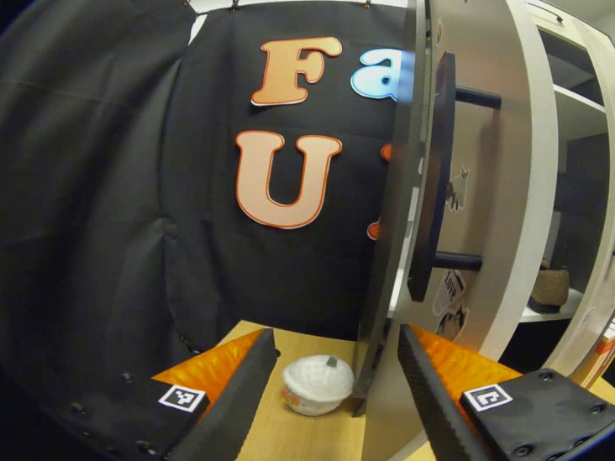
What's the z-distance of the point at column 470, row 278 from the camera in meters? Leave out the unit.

0.143

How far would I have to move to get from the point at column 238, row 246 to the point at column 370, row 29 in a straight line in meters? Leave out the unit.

0.983

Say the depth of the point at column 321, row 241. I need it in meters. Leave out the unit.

0.824

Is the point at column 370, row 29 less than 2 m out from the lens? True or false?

True

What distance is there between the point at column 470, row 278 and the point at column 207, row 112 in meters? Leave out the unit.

0.944

